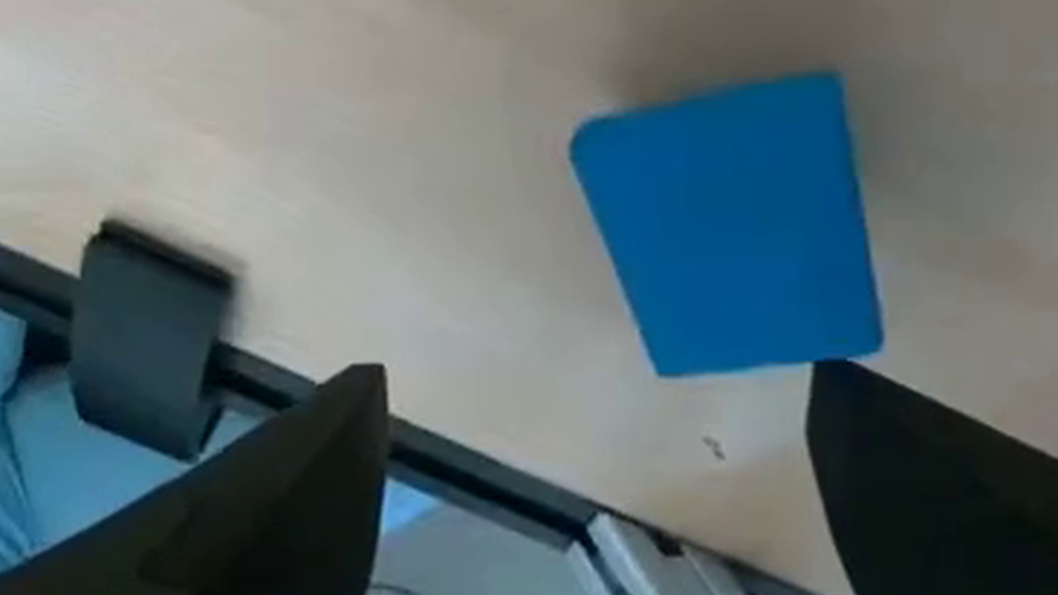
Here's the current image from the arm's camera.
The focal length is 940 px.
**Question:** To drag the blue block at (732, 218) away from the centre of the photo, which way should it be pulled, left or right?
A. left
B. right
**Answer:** B.

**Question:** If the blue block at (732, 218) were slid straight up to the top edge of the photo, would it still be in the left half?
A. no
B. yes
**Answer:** A.

